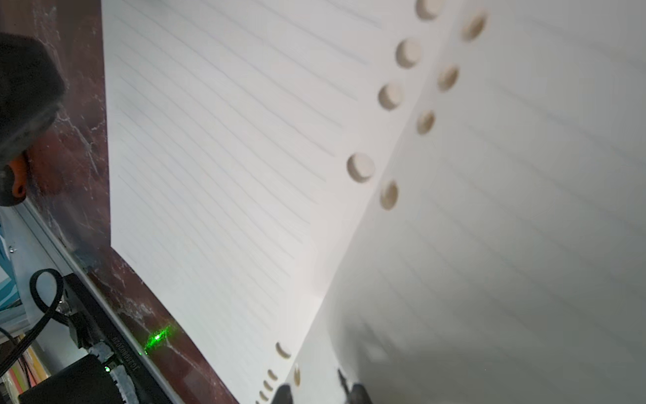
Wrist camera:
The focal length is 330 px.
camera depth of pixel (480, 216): 7.8cm
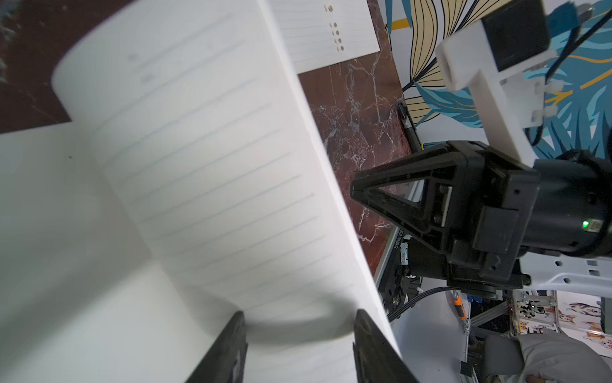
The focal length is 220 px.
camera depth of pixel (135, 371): 12.4cm
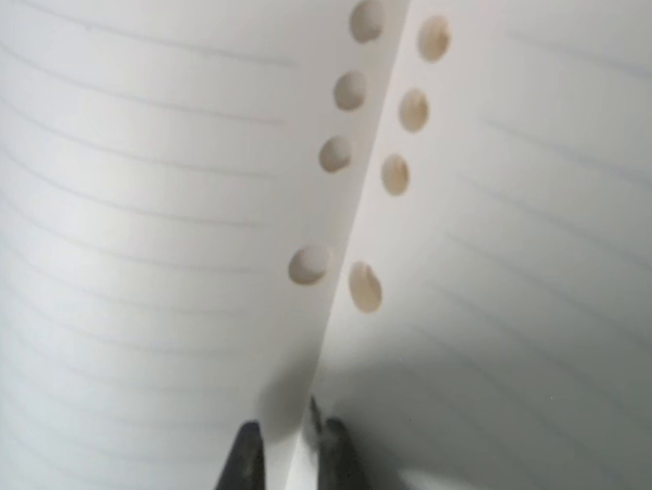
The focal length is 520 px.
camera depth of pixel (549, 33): 6.2cm
